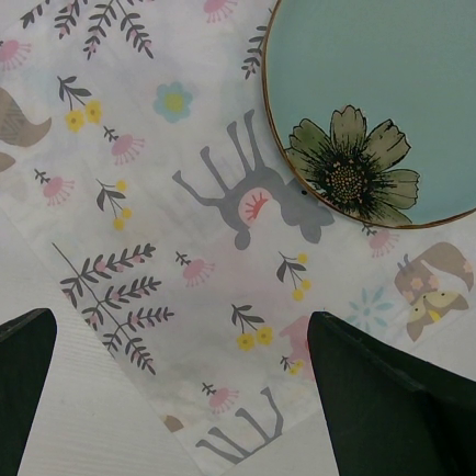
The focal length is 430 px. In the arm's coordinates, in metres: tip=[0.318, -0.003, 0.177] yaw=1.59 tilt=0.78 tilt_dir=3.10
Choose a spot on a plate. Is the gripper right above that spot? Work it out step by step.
Plate: at (421, 99)
Spot straight below the gripper: (177, 270)
Gap right in the image ≈ 0.167 m
Gap up in the image ≈ 0.119 m
Image right, in the arm's axes = (cos(yaw), sin(yaw)) = (cos(1.59), sin(1.59)) = (-0.019, 1.000)
Image up, in the arm's axes = (-sin(yaw), cos(yaw)) = (-1.000, -0.019)
Move = gap right * image right + gap up * image up = 0.167 * (-0.019, 1.000) + 0.119 * (-1.000, -0.019) = (-0.122, 0.165) m
Target = tip + move = (0.318, -0.003) + (-0.122, 0.165) = (0.196, 0.162) m
Distance to move = sqrt((-0.122)^2 + 0.165^2) = 0.205 m
Lined up (within 0.02 m)? 0.205 >= 0.02, so no
